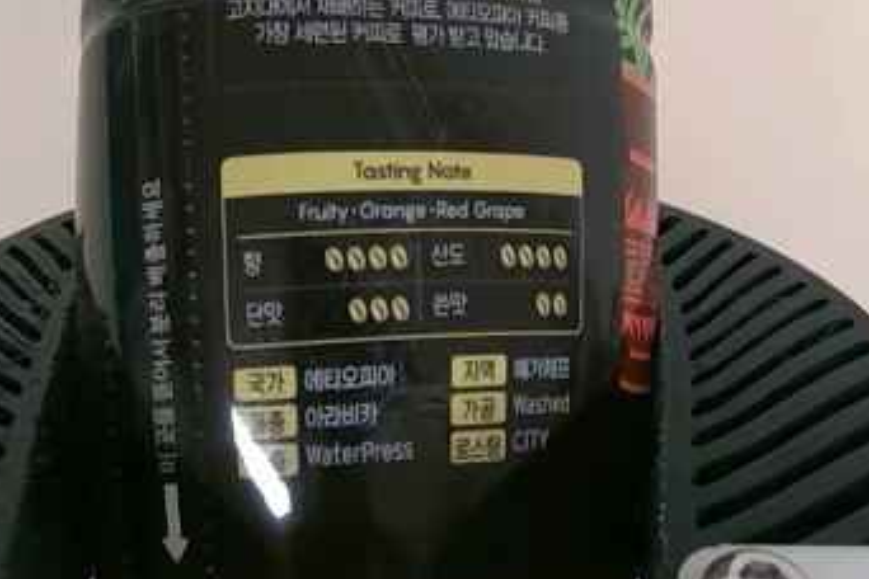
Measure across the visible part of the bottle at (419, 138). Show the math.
Physical span ~ 5.6 cm
Opposite edges: (80, 138), (654, 138)
Span in pixels = 654 - 80 = 574 px
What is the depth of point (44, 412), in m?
0.087
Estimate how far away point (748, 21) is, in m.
0.249
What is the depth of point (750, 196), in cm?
22.8
